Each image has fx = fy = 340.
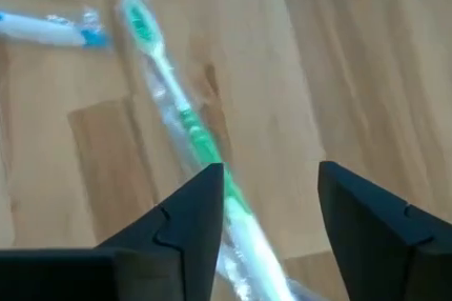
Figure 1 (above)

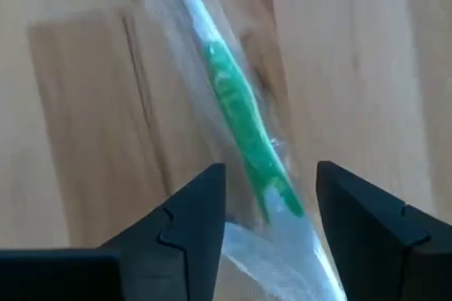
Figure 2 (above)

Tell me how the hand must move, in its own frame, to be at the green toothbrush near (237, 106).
Left: 13 millimetres, then up: 19 millimetres, then forward: 10 millimetres.
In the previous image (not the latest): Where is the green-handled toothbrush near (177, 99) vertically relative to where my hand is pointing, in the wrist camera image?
Up: 2 millimetres.
